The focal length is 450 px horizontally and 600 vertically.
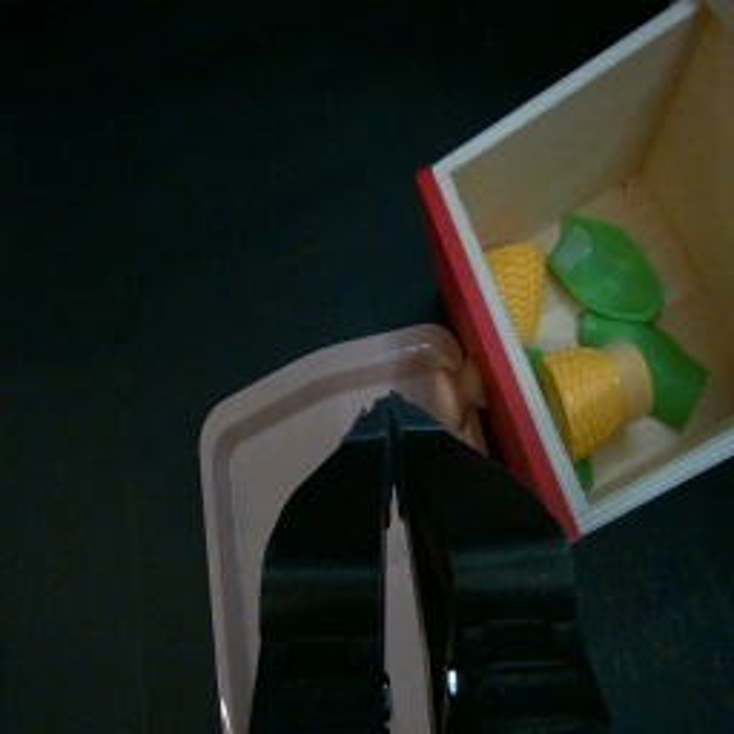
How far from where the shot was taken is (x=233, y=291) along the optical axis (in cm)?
29.2

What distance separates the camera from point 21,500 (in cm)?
29.0

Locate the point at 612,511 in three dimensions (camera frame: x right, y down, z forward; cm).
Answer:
(7.6, 3.1, 13.9)

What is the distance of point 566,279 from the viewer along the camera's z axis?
9.03 inches

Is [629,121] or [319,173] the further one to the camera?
[319,173]

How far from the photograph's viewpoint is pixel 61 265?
1.067 feet

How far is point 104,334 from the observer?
0.305 metres

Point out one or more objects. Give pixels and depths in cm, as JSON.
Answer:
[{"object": "red-fronted box", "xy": [589, 273], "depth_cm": 22.6}]

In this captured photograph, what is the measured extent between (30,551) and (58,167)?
217 mm

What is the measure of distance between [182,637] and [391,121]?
26.7 centimetres

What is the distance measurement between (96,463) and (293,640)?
268 mm

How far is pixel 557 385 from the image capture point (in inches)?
7.61

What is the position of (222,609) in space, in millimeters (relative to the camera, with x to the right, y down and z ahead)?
(-78, 94, 243)

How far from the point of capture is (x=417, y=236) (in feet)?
0.897

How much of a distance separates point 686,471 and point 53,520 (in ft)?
1.095

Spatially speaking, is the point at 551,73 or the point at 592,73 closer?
the point at 592,73

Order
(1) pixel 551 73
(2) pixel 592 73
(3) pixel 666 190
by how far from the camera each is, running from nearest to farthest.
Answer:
(2) pixel 592 73 → (3) pixel 666 190 → (1) pixel 551 73

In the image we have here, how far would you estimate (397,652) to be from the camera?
8.91 inches
